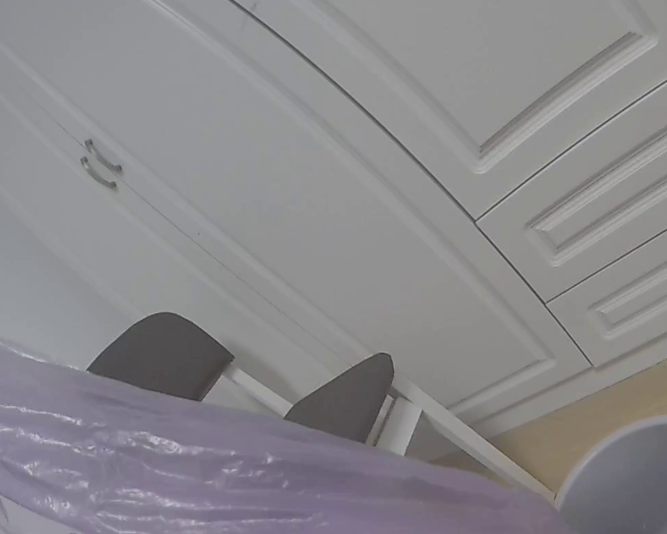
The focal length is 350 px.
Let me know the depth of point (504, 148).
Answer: approximately 45 cm
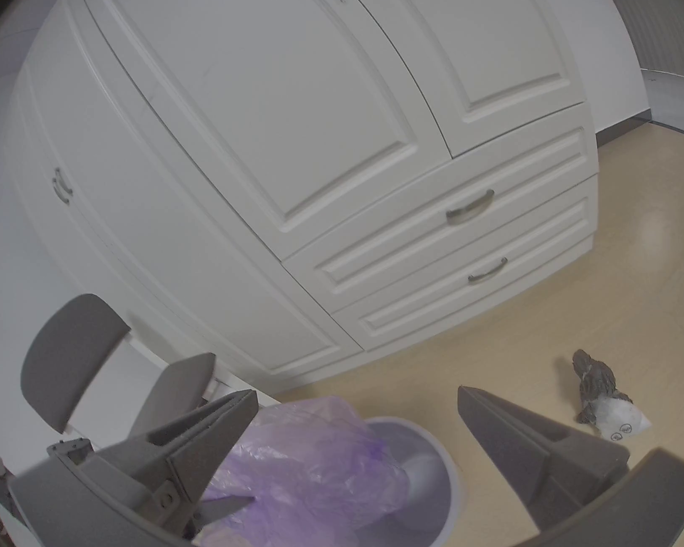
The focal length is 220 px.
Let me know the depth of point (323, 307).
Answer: approximately 54 cm
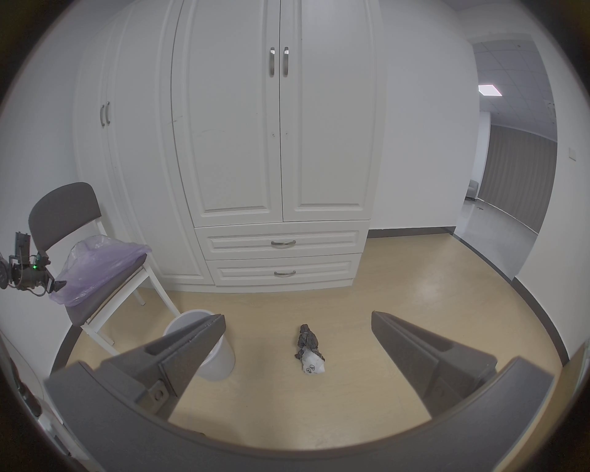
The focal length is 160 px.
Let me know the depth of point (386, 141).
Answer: approximately 99 cm
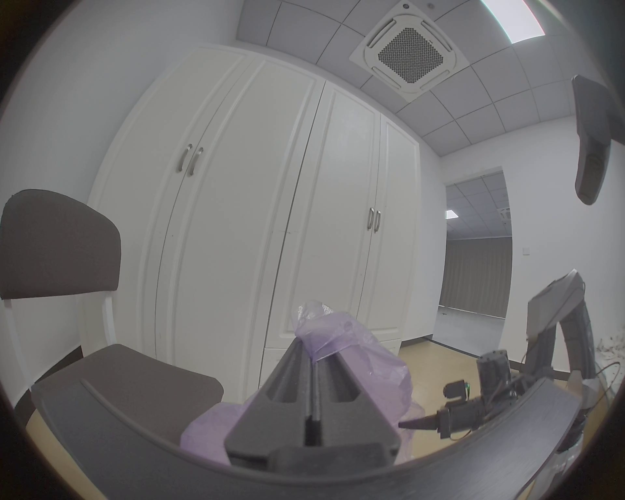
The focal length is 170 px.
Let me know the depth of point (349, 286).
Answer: approximately 72 cm
